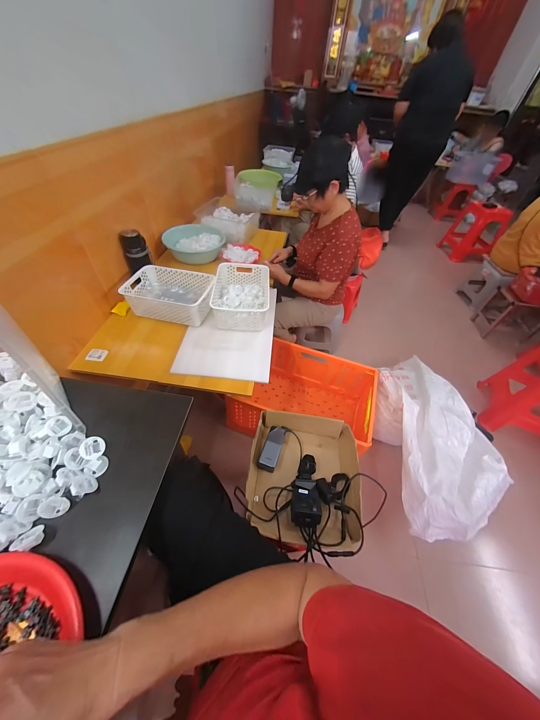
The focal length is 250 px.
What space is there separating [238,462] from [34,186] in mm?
1173

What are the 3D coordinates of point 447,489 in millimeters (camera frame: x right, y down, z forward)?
(602, 440, 852)

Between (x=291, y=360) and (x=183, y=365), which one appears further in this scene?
(x=291, y=360)

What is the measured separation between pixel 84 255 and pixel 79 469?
738 millimetres

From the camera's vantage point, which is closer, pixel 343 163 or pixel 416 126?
pixel 343 163

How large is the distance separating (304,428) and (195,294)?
66.4 cm

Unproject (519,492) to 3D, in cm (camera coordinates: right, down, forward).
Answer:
(116.0, 61.7, 116.9)

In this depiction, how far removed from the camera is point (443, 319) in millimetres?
2010

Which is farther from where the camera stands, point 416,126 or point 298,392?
point 416,126

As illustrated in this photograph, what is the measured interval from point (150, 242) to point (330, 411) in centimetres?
119.8

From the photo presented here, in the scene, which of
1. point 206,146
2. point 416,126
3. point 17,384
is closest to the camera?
point 17,384

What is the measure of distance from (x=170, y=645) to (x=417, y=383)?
1339mm

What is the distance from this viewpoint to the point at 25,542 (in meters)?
0.31

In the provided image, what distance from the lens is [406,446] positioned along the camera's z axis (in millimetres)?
964

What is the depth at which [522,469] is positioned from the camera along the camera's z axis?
3.975 ft

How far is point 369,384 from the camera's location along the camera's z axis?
1.24 meters

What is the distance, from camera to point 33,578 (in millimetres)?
296

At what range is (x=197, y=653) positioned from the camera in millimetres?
223

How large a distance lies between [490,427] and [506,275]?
126.6 cm

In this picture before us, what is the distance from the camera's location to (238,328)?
942 mm

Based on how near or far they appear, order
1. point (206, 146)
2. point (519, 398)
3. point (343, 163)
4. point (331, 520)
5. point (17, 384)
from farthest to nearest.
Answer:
1. point (206, 146)
2. point (519, 398)
3. point (343, 163)
4. point (331, 520)
5. point (17, 384)

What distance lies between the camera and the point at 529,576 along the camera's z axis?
1.03 meters

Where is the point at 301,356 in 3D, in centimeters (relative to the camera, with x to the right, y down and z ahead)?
(16.1, -2.0, 126.8)
